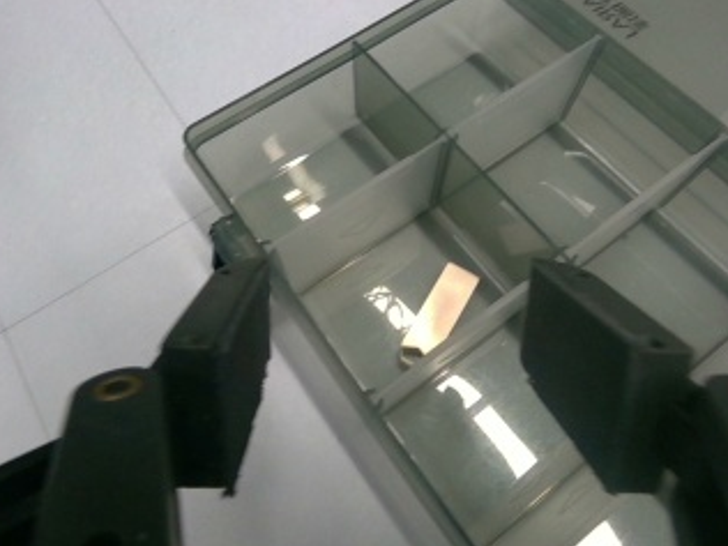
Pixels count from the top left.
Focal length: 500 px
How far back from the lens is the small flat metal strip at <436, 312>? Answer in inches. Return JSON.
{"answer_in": 6.5}
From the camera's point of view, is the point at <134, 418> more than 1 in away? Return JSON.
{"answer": true}
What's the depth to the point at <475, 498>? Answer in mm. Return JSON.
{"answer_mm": 147}
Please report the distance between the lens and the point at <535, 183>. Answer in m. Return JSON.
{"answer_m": 0.187}
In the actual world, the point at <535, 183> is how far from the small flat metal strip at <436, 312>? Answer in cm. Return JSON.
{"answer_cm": 6.5}
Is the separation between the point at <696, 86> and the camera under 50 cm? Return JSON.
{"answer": true}
